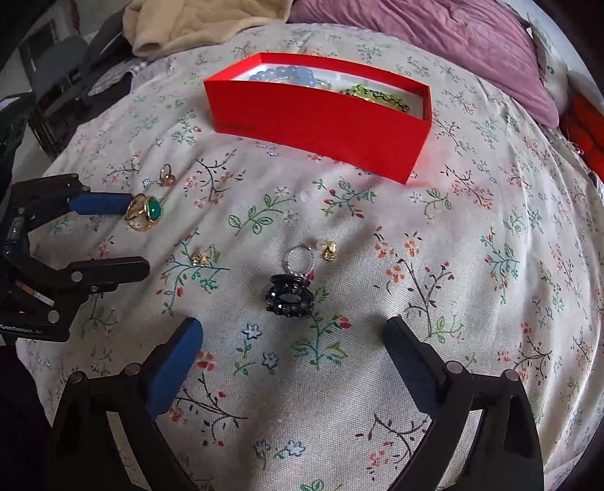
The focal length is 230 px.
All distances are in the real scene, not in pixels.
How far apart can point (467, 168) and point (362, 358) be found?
199 mm

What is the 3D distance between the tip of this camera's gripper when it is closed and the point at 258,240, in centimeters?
5.1

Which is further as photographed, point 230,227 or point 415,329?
point 230,227

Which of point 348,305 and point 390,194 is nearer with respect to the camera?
point 348,305

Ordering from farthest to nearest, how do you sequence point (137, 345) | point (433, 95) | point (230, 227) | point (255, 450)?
point (433, 95) → point (230, 227) → point (137, 345) → point (255, 450)

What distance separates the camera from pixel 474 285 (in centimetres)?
11.5

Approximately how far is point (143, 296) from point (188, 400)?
0.214 ft

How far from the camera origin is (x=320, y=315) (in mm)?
114

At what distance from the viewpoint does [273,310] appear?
0.379 feet

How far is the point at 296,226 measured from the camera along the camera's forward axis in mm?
139

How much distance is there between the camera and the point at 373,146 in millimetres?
144

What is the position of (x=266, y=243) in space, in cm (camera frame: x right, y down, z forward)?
(-1.7, -0.7, 13.6)

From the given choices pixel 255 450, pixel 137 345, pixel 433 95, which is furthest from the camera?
pixel 433 95

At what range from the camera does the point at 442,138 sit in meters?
0.184

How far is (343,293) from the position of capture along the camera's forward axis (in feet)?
0.389

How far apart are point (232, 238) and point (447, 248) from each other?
0.136 metres

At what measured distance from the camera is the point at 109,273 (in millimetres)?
94

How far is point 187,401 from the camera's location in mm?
91

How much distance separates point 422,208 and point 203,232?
0.489ft

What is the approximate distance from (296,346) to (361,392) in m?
0.039

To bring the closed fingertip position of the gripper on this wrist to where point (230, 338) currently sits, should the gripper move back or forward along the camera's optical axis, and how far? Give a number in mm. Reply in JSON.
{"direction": "back", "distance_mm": 18}

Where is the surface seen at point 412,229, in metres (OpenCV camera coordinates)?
(0.074, -0.016, 0.133)

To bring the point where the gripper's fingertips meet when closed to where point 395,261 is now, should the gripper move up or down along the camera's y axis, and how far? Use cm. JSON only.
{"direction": "up", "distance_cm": 3.3}

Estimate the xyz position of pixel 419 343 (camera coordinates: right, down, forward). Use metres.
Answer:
(0.051, 0.036, 0.081)

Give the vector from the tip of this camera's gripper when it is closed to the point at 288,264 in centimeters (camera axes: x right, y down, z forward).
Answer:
(-0.5, -3.2, 0.1)
